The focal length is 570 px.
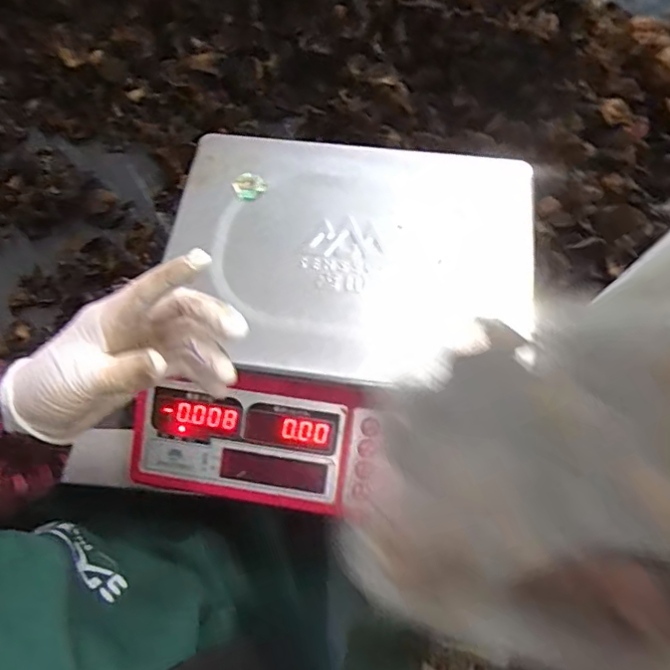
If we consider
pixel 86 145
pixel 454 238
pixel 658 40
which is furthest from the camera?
pixel 86 145

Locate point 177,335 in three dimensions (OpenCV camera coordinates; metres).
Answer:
(-0.100, 0.000, 0.358)

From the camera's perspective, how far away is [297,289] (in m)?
0.452

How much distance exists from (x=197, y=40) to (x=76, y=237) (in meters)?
0.276

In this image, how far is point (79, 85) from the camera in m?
0.647

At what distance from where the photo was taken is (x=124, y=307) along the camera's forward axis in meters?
0.321

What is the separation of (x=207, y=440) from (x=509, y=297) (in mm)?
257

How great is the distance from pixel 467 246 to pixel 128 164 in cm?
41.0

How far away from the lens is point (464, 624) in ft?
0.710

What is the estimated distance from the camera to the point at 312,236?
1.538ft

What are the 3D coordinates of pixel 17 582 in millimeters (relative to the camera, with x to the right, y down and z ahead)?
(-151, 117, 270)

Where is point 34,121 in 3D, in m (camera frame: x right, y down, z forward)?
(-0.363, -0.258, 0.666)

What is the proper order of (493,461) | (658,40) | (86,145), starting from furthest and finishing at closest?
(86,145)
(658,40)
(493,461)

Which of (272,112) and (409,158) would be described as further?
(272,112)

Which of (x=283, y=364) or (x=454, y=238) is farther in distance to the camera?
(x=454, y=238)

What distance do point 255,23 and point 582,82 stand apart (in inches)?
14.04

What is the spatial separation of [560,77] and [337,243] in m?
0.318

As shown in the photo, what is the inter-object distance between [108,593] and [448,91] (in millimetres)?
559

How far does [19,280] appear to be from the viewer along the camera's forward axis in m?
0.572

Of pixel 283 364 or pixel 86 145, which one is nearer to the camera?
pixel 283 364

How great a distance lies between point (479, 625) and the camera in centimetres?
21.4

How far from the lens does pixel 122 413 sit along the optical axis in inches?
19.69

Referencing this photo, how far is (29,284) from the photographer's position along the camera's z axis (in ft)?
1.854
